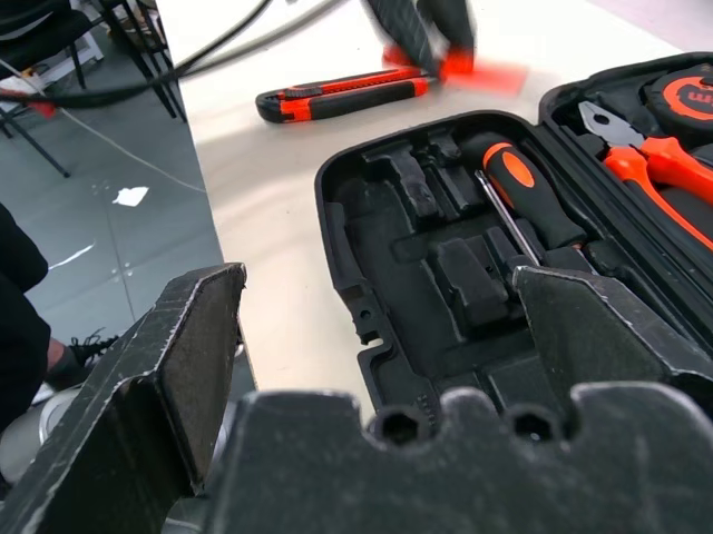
In terms of distance to the camera, which is greater: pixel (691,239) or pixel (662,135)? Reply in plain English.
Answer: Looks like pixel (662,135).
what is distance of pixel (320,126) to the camera
Reply in plain English.
Answer: Its depth is about 34 centimetres.
how far away is pixel (439,316) from the camera in this shot
Reply in plain English.
Answer: Around 23 centimetres.
If I'm looking through this camera, how far away is pixel (413,289)? Reply in plain English.
Answer: I'd estimate 24 centimetres.
Order pixel (543,304) and pixel (488,480) by distance to the camera: which is closest? Reply in plain English.
Answer: The closer one is pixel (488,480).
How far do you reckon pixel (662,135) is from pixel (543,304)? Reply in plain English.
Answer: 24 centimetres
I need the actual distance from pixel (439,316) to pixel (413,289), not the on-screen one. Reply in plain English.
Answer: I'd say 2 centimetres.
